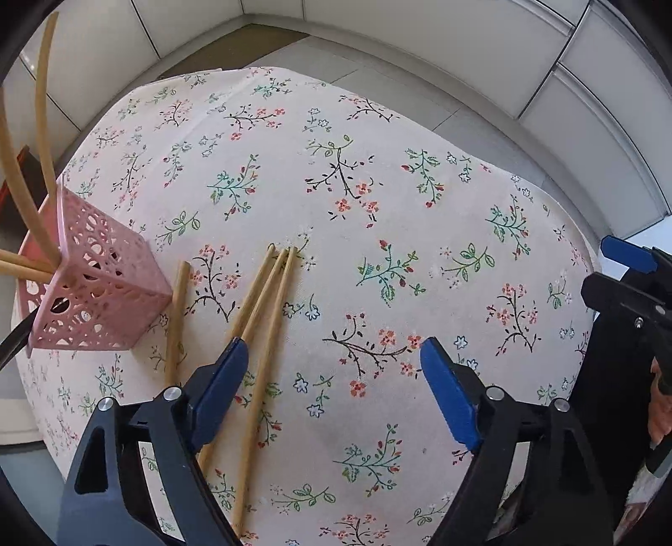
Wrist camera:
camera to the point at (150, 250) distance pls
166 mm
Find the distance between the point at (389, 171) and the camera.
179 mm
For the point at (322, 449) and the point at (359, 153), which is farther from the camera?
the point at (359, 153)
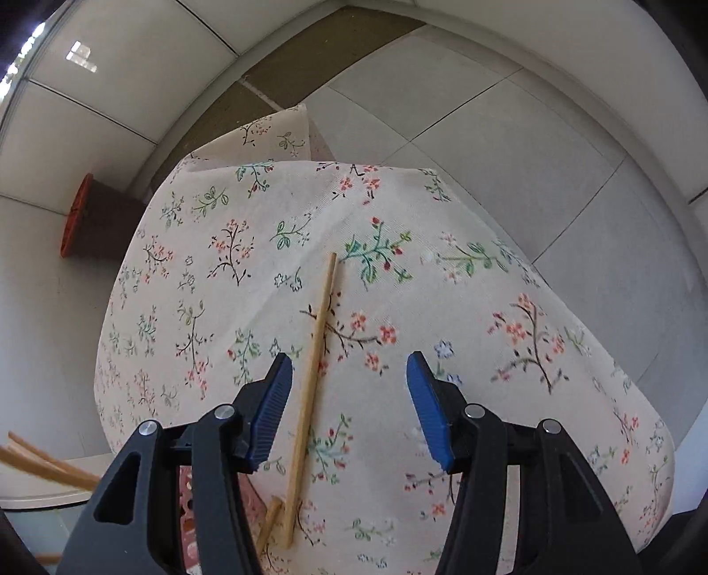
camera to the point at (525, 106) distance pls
345 mm
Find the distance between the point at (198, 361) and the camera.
198 mm
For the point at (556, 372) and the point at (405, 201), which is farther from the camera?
the point at (405, 201)
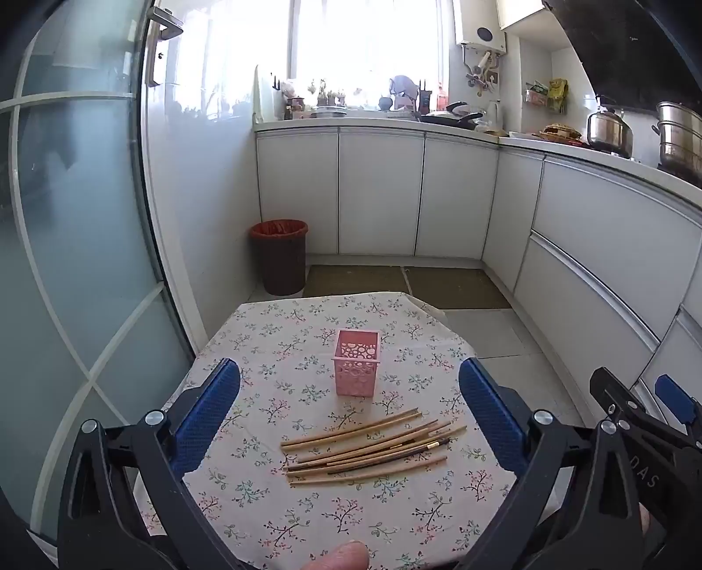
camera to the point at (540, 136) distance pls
1033 mm
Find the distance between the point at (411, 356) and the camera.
546 mm
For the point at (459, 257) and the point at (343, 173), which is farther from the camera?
the point at (459, 257)
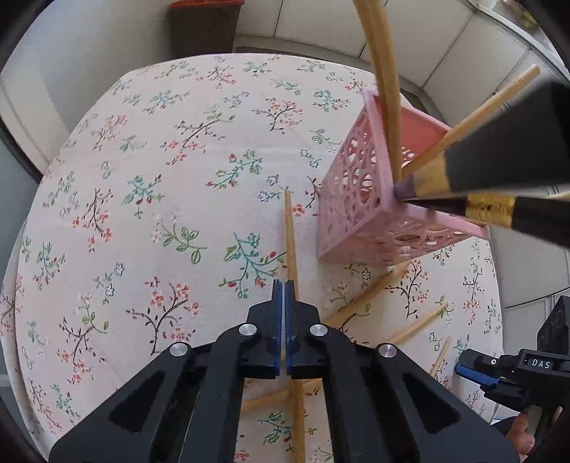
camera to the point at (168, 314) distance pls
126 mm
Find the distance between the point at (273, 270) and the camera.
153 mm
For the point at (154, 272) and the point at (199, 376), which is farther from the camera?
the point at (154, 272)
